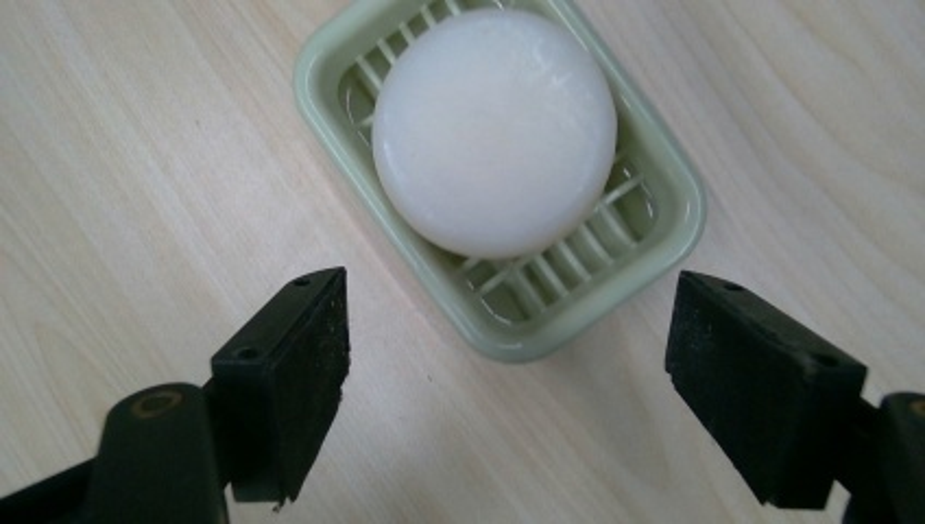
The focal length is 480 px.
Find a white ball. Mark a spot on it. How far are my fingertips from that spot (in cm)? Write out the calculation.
Where the fingertips would meet: pixel (498, 298), depth ≈ 11.2 cm
White ball: pixel (496, 116), depth ≈ 11.8 cm
Forward = object depth − fingertip depth = 11.8 − 11.2 = 0.6 cm
Right of the fingertips ≈ 0.0 cm
Down from the fingertips ≈ -4.5 cm
Straight-line distance = √(forward² + right² + down²) = √(0.6² + 0.0² + (-4.5)²) = 4.5 cm
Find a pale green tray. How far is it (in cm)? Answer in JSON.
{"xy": [522, 302], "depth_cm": 15.8}
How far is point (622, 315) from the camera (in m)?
0.170
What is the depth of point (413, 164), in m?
0.121
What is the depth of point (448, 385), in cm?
17.7
